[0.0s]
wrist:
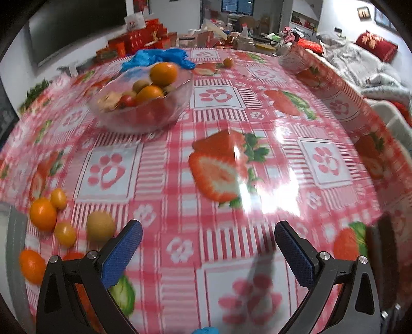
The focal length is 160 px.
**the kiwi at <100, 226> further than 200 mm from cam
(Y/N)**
N

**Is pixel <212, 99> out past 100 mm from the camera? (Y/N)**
Y

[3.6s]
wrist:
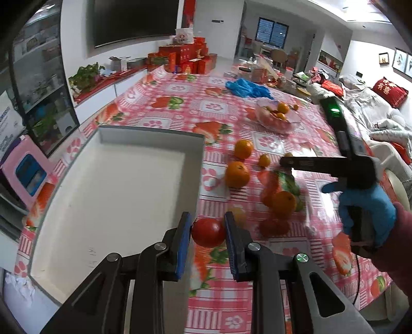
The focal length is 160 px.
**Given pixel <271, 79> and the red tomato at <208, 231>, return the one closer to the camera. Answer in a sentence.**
Depth-wise, of pixel <271, 79> and the red tomato at <208, 231>, the nearer is the red tomato at <208, 231>.

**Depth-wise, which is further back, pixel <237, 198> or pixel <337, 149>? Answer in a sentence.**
Comparing pixel <337, 149> and pixel <237, 198>, the more distant object is pixel <337, 149>.

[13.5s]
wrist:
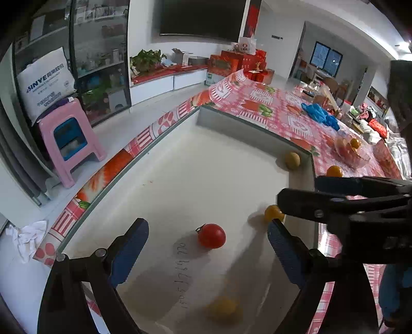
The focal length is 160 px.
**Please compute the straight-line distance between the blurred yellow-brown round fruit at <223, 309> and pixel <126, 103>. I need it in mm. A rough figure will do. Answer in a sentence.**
Measured in 3D, the distance from the blurred yellow-brown round fruit at <223, 309> to pixel <126, 103> is 1542 mm.

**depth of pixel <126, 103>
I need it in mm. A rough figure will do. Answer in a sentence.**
As far as I can tell, pixel <126, 103> is 1205 mm from the camera.

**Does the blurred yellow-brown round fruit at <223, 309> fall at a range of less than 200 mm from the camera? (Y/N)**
Y

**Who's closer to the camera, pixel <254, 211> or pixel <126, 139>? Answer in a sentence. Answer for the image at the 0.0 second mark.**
Measured from the camera, the closer of pixel <254, 211> and pixel <126, 139> is pixel <254, 211>.

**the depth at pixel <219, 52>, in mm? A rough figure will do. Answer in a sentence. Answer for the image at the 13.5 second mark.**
Seen from the camera, pixel <219, 52> lies at a depth of 2139 mm.

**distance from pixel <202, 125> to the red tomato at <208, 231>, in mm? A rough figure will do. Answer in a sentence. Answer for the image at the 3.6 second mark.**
A string stretched from pixel <202, 125> to the red tomato at <208, 231> would measure 269 mm.

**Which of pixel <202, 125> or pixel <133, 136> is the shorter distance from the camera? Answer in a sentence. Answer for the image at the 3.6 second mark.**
Of pixel <202, 125> and pixel <133, 136>, the camera is closer to pixel <133, 136>.

